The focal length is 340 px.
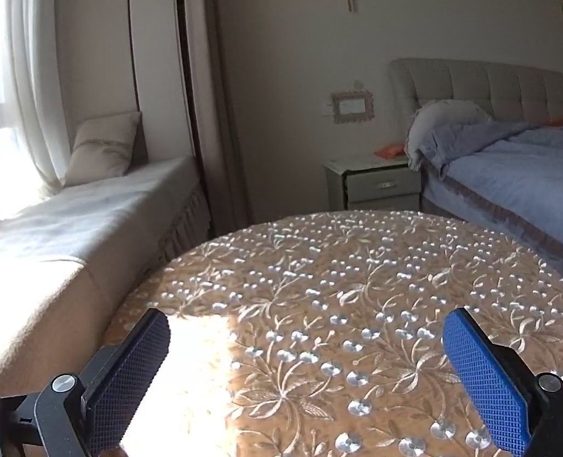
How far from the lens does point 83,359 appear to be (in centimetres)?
38.8

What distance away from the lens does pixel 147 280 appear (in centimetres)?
63.6

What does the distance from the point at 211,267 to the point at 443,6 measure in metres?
2.35

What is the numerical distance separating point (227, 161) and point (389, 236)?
1123 mm

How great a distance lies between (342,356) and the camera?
0.38 meters

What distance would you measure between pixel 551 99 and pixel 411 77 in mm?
1386

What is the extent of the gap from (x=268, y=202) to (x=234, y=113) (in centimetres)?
60.0

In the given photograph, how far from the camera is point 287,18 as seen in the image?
1762 millimetres

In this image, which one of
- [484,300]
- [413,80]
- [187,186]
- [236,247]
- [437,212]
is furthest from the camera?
[413,80]

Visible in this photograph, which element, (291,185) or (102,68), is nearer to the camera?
(102,68)

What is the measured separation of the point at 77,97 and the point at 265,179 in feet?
4.07

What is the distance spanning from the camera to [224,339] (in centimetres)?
44.0

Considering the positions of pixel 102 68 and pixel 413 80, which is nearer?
pixel 102 68

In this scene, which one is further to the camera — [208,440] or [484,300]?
[484,300]

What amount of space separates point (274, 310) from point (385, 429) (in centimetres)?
25.7

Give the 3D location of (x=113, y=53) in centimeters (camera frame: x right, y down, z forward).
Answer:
(-88.1, -88.8, 141.6)

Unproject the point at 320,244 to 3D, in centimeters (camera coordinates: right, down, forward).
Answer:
(8.0, 3.3, 68.9)

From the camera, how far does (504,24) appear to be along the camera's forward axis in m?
1.83

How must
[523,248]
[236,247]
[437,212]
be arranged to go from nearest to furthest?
[523,248]
[236,247]
[437,212]

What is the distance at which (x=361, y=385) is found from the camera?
1.087 ft

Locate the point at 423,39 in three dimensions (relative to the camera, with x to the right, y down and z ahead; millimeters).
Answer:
(937, -1277, 1865)

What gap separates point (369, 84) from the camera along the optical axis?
6.399 ft

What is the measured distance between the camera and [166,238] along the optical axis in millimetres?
920
